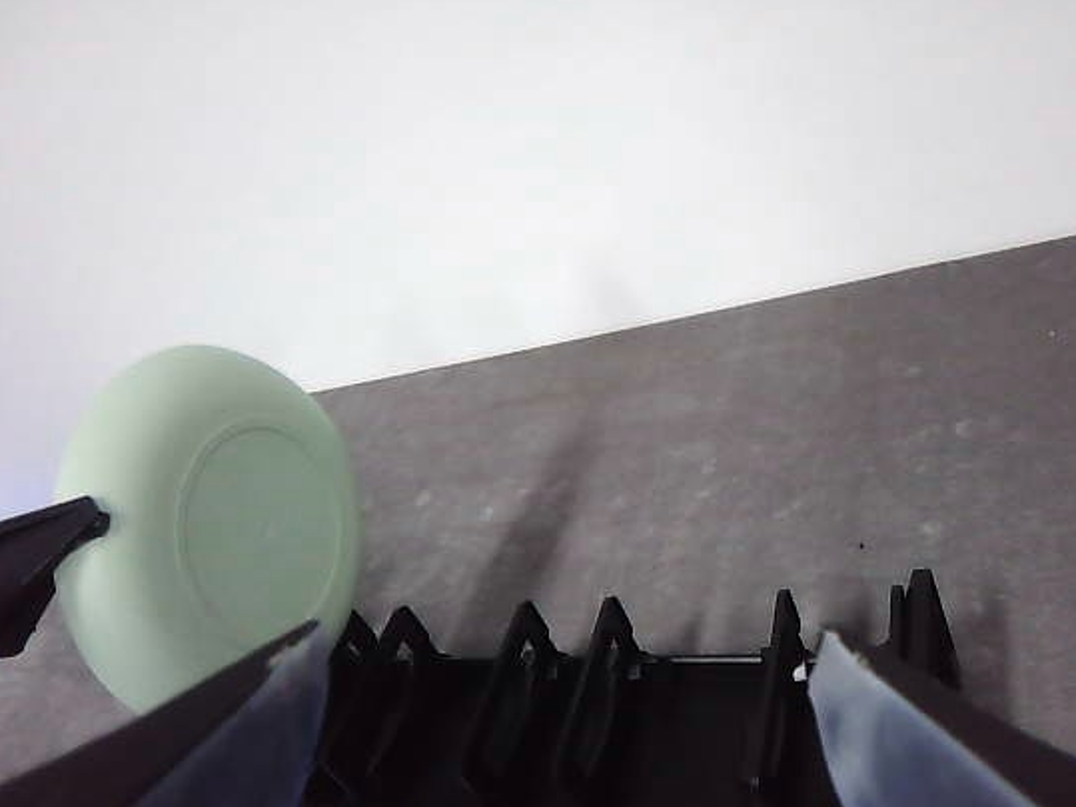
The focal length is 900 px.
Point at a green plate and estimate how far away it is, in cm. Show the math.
Position in the image: (220, 516)
Opposite edges: (65, 563), (348, 461)
Span in pixels = √((348 − 65)² + (563 − 461)²) = 301 px
True span ≈ 15.1 cm
Depth = focal length × true span / span in pixels = 900 × 15.1 / 301 = 45.1 cm
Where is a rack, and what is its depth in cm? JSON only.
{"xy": [657, 746], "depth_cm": 48.0}
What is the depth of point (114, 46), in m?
0.783
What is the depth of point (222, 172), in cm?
84.6
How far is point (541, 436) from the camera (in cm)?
76.4
